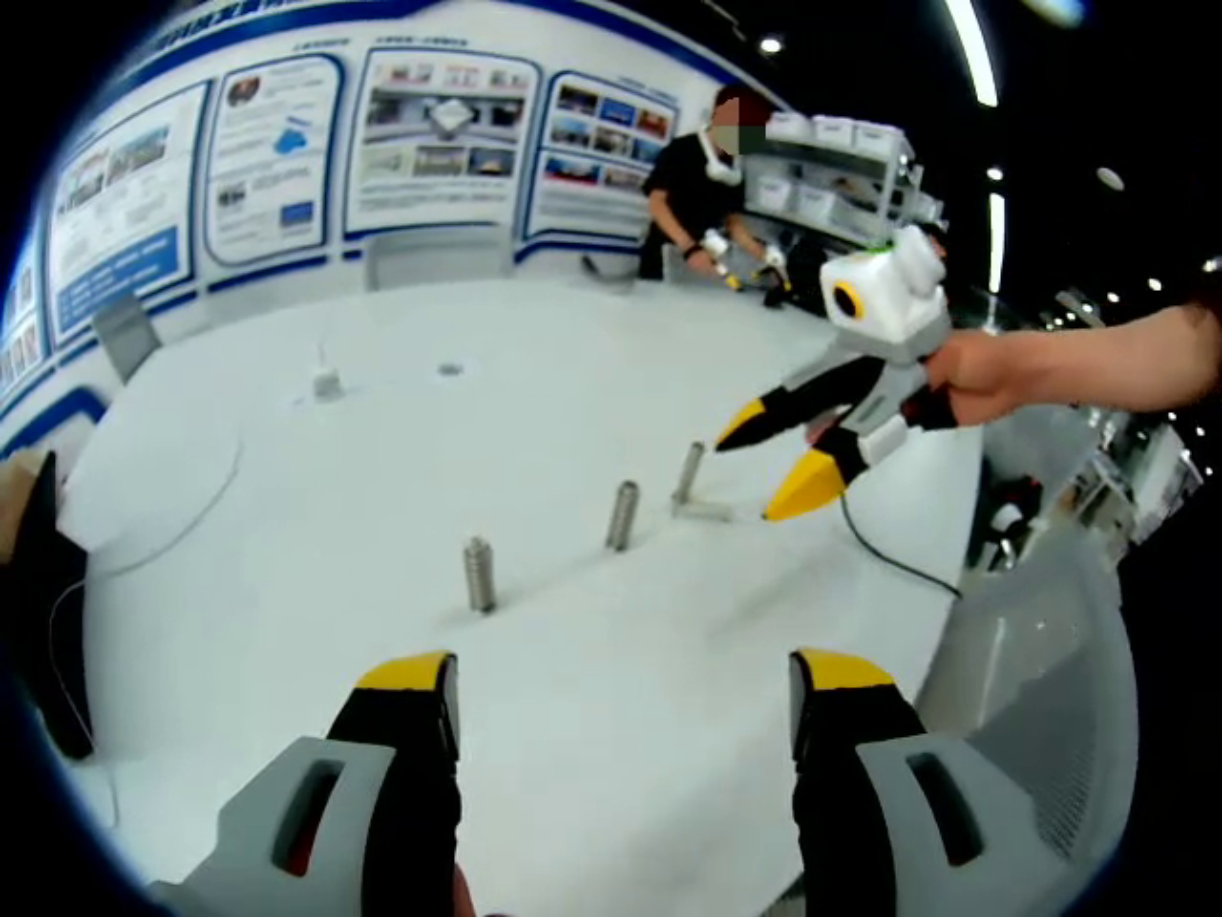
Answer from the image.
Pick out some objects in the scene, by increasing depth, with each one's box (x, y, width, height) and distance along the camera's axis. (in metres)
1. metal spring: [464, 537, 32, 76]; 0.199 m
2. metal spring: [605, 481, 35, 71]; 0.270 m
3. metal spring: [672, 441, 33, 69]; 0.322 m
4. gray chair: [365, 225, 147, 65]; 0.857 m
5. small white device: [697, 126, 46, 61]; 1.141 m
6. wall poster: [525, 73, 153, 168]; 1.829 m
7. white storage box: [796, 185, 42, 40]; 1.910 m
8. white storage box: [756, 174, 38, 38]; 2.087 m

